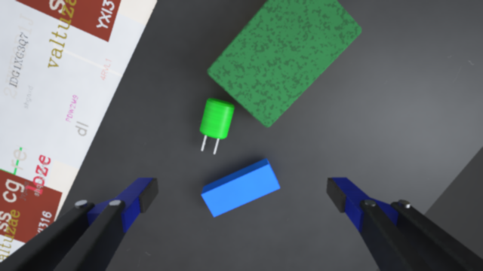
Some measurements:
> Horizontal alignment with the sponge near (x=282, y=53) requires moving which way, left or right?
right
> The block near (x=240, y=187): nearer than 0.08 m to the end effector's fingertips? Yes or no?
no
> How far ahead, along the approach direction, is the charger from the gripper fingers?
0.099 m
> Where do I need to move, side to side and up and down, to be pointing at the charger?
0.024 m to the left; 0.019 m up
> With depth held fixed, what translation aligns the gripper with point (x=201, y=228)?
0.047 m to the left; 0.112 m down
